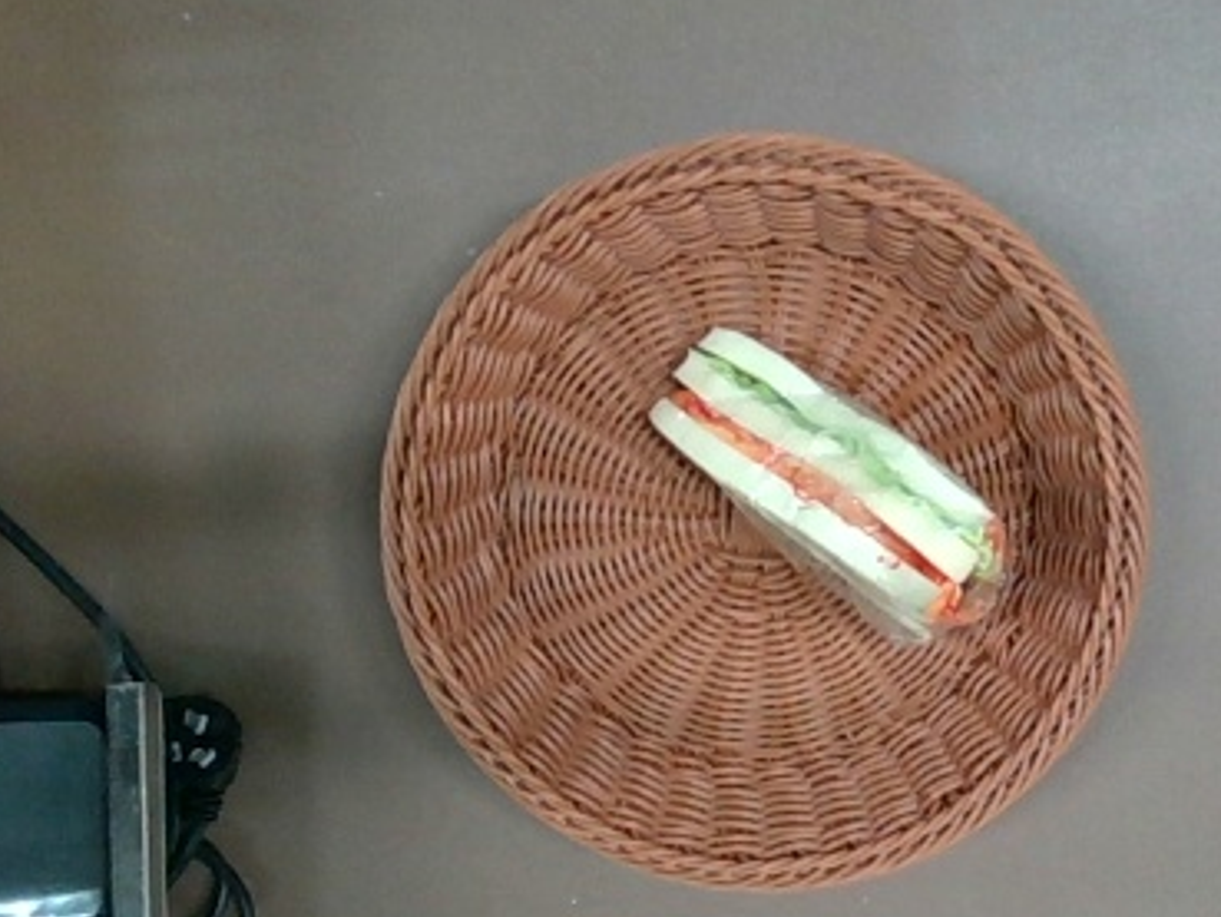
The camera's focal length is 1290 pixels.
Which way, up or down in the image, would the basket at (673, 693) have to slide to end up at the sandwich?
up

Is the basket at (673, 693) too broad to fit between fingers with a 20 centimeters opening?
Yes

